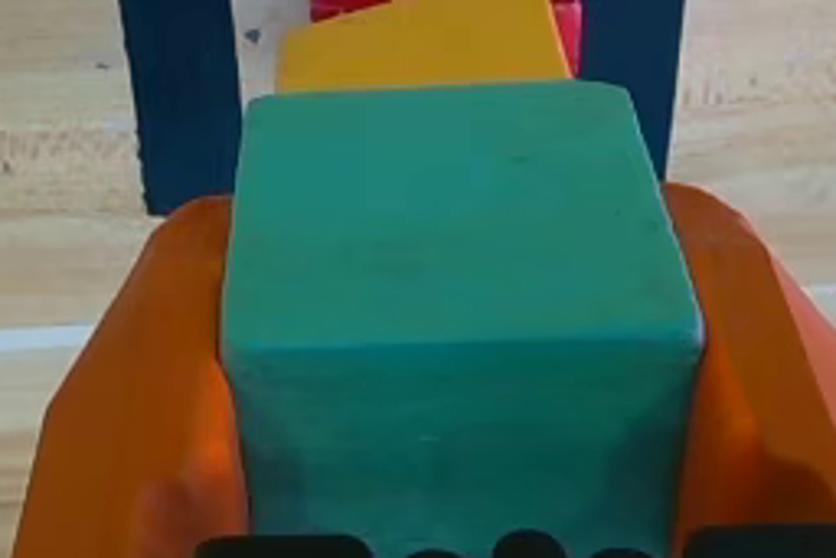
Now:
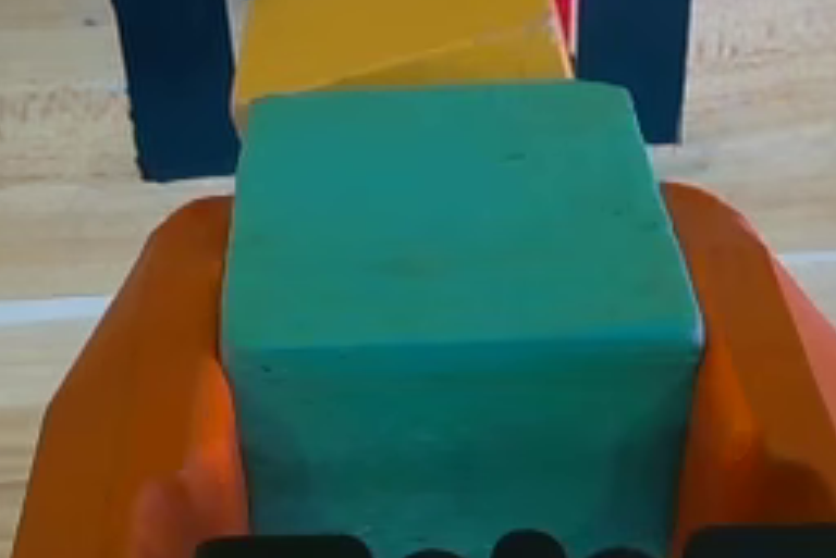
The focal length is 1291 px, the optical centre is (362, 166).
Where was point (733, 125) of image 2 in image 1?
[715, 168]
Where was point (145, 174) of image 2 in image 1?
[151, 209]
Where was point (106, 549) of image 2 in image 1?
on the gripper
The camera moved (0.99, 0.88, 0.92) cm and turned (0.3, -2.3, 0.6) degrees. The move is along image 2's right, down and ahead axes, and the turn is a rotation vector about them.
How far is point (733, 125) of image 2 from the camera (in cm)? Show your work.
Same point in image 1: (715, 168)
Lens distortion: small
Corrected for the turn = (715, 168) rotated by (-0.3, 2.3, -0.6) degrees = (771, 171)
Shift in y = 171 - 125 = 46 px
Pixels from centre = 171 - 166 = 5 px
Depth = (focal length * move down - pixels from centre * move ahead) / shift = (1291 * 0.88 - 5 * 0.92) / 46 = (1136.08 - 4.6) / 46 = 1131.48 / 46 = 24.6 cm
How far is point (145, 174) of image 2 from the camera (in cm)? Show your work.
Same point in image 1: (151, 209)
Lens distortion: small
Corrected for the turn = (151, 209) rotated by (-0.3, 2.3, -0.6) degrees = (204, 217)
Shift in x = 204 - 145 = 59 px
Pixels from centre = 204 - 362 = -158 px
Depth = (focal length * move right - pixels from centre * move ahead) / shift = (1291 * 0.99 - (-158) * 0.92) / 59 = (1278.09 - (-145.36)) / 59 = 1423.45 / 59 = 24.1 cm
